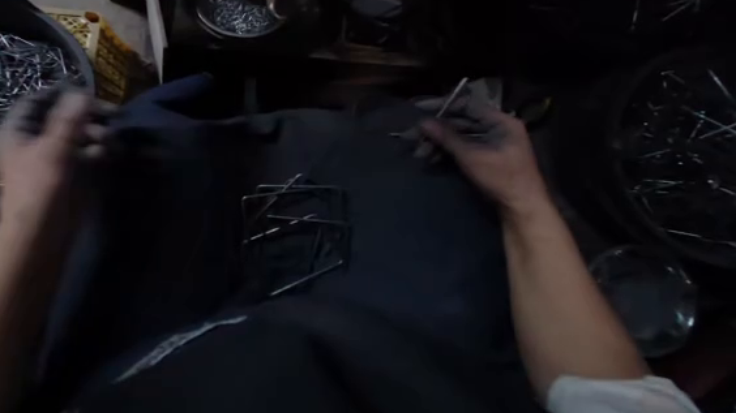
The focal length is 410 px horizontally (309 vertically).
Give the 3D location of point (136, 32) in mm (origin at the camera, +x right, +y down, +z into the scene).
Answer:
(-522, -507, 760)

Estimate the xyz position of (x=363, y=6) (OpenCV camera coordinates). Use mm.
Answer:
(1, -483, 668)

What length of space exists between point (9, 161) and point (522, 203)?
382 millimetres

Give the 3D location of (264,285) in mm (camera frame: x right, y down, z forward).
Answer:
(-109, 101, 455)

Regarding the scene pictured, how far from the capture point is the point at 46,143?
241 mm

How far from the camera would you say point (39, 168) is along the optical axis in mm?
241

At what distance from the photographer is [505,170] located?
351 millimetres

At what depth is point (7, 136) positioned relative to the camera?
24.1cm

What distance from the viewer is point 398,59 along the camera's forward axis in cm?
76.1

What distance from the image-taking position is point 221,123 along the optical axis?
36.6 cm

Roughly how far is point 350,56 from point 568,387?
0.64 meters

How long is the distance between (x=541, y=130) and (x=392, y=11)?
15.07 inches

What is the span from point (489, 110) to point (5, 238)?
376 mm

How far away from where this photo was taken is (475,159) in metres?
0.35

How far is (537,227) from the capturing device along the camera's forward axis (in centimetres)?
37.9

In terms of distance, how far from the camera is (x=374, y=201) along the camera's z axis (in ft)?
1.44

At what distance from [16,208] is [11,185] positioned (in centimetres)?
2.0

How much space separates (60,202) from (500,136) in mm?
339
